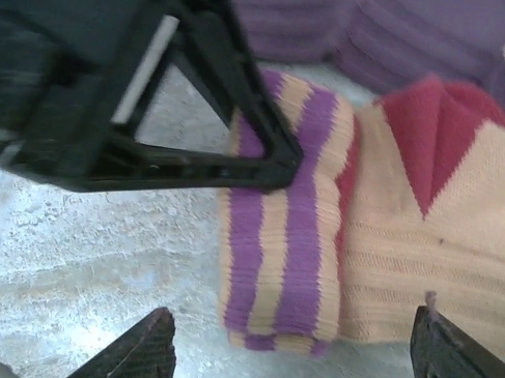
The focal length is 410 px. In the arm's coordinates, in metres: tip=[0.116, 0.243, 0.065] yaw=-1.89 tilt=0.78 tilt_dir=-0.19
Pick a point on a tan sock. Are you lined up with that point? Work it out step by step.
Tan sock: pixel (482, 213)
Spot straight below the gripper: (307, 327)
Error right in the image ≈ 0.062 m
Error up in the image ≈ 0.038 m
Image right, in the arm's axes = (cos(yaw), sin(yaw)) = (cos(-1.89), sin(-1.89)) = (-0.314, -0.949)
Image up, in the arm's axes = (-sin(yaw), cos(yaw)) = (0.949, -0.314)
Move = error right × image right + error up × image up = 0.062 × (-0.314, -0.949) + 0.038 × (0.949, -0.314) = (0.017, -0.071) m
Target = tip + move = (0.116, 0.243) + (0.017, -0.071) = (0.133, 0.172) m
Distance to move = √(0.017² + (-0.071)²) = 0.073 m
Lined up (within 0.02 m)? 0.073 ≥ 0.02, so no
